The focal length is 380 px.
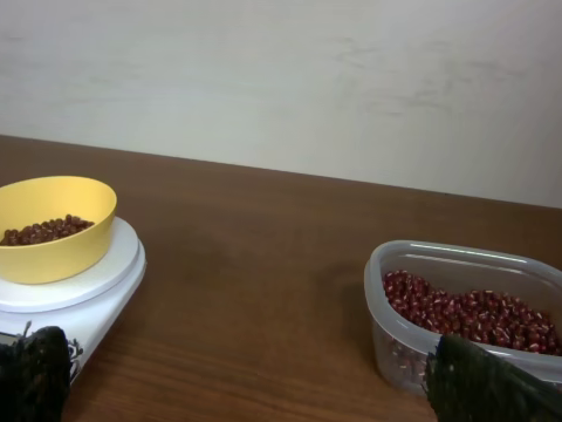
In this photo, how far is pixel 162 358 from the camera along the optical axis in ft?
0.95

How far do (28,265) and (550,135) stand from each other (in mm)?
648

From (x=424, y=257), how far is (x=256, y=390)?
0.576ft

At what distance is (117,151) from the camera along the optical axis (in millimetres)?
646

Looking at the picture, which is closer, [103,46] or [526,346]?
[526,346]

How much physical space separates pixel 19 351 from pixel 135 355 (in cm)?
24.0

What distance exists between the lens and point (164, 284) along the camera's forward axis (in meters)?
0.36

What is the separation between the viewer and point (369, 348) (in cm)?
32.3

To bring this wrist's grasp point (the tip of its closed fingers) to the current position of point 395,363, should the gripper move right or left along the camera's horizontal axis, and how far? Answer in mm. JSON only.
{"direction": "right", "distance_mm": 88}

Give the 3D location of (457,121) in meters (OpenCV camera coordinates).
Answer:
(0.251, -0.128, 0.561)

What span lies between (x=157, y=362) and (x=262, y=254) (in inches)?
6.70

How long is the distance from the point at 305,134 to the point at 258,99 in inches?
3.55

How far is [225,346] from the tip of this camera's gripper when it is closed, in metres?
0.23

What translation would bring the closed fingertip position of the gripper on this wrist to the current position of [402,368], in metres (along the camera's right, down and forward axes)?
(0.092, 0.076, 0.179)

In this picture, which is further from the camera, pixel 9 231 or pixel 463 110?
pixel 463 110

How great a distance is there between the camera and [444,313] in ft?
1.02

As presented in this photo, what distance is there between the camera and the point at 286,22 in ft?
1.73

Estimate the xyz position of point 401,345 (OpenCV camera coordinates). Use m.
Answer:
(0.078, 0.088, 0.254)

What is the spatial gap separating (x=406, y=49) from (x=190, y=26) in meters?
0.31

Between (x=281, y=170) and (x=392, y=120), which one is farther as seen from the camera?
(x=281, y=170)

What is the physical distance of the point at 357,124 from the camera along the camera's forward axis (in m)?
0.58

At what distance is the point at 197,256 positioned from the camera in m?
0.41

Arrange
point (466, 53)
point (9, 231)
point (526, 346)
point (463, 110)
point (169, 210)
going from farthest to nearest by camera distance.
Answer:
1. point (463, 110)
2. point (466, 53)
3. point (169, 210)
4. point (9, 231)
5. point (526, 346)

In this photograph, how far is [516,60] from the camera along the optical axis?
516 mm

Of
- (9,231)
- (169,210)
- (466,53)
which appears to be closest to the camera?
(9,231)

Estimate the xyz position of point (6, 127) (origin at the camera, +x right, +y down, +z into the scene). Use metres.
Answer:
(-0.504, -0.154, 0.659)

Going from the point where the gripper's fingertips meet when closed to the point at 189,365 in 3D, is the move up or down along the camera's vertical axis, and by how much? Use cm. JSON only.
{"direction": "down", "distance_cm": 8.4}
